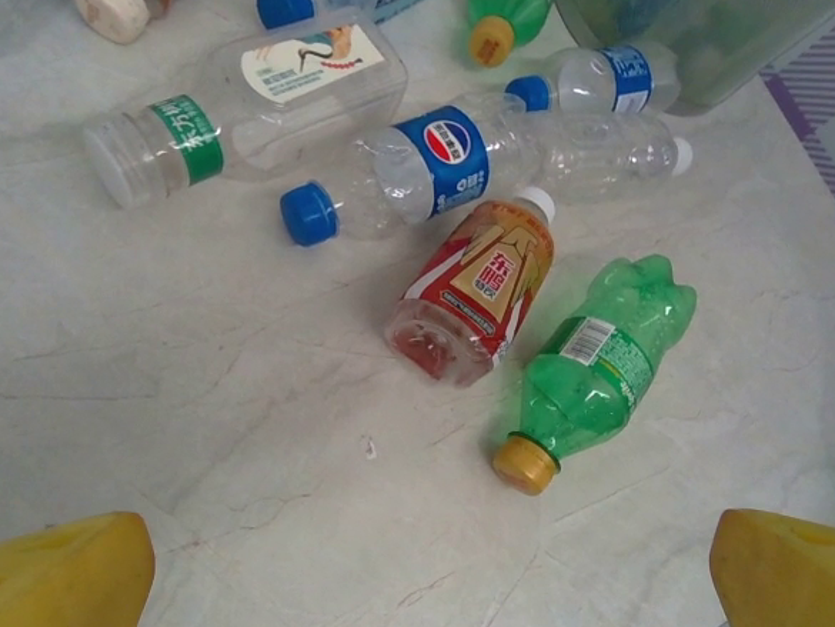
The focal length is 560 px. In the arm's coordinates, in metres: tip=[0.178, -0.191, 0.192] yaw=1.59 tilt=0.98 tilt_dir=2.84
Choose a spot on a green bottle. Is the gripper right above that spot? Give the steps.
Green bottle: pixel (598, 362)
Spot straight below the gripper: (253, 580)
Offset right in the picture ≈ 0.151 m
Offset up in the picture ≈ 0.102 m
Picture right, in the arm's axes = (cos(yaw), sin(yaw)) = (cos(1.59), sin(1.59)) = (-0.019, 1.000)
Picture up, in the arm's axes = (-sin(yaw), cos(yaw)) = (-1.000, -0.019)
Move = offset right × picture right + offset up × picture up = 0.151 × (-0.019, 1.000) + 0.102 × (-1.000, -0.019) = (-0.105, 0.149) m
Goal = tip + move = (0.178, -0.191) + (-0.105, 0.149) = (0.073, -0.042) m
Length of the move = √((-0.105)² + 0.149²) = 0.182 m
Lined up (within 0.02 m)? 0.182 ≥ 0.02, so no
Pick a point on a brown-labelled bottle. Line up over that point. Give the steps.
Brown-labelled bottle: pixel (477, 280)
Spot straight below the gripper: (253, 580)
Offset right in the picture ≈ 0.081 m
Offset up in the picture ≈ 0.132 m
Picture right, in the arm's axes = (cos(yaw), sin(yaw)) = (cos(1.59), sin(1.59)) = (-0.019, 1.000)
Picture up, in the arm's axes = (-sin(yaw), cos(yaw)) = (-1.000, -0.019)
Move = offset right × picture right + offset up × picture up = 0.081 × (-0.019, 1.000) + 0.132 × (-1.000, -0.019) = (-0.134, 0.078) m
Goal = tip + move = (0.178, -0.191) + (-0.134, 0.078) = (0.044, -0.113) m
Length of the move = √((-0.134)² + 0.078²) = 0.155 m
Lined up before the move (within 0.02 m)? 0.155 ≥ 0.02, so no
